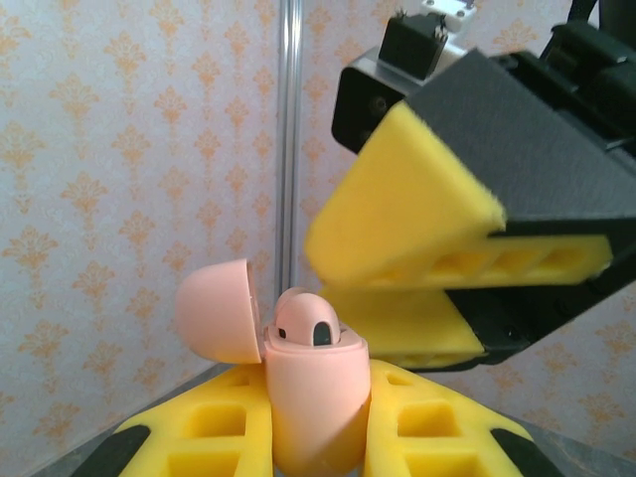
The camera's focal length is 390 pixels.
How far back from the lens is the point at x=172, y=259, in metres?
0.656 metres

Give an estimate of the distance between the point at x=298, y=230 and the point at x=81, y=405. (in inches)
20.0 inches

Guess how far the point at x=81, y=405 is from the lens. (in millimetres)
566 millimetres

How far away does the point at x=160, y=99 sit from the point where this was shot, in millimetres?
584 millimetres

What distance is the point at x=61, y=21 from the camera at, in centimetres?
46.0 centimetres

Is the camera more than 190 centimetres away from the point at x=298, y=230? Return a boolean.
false

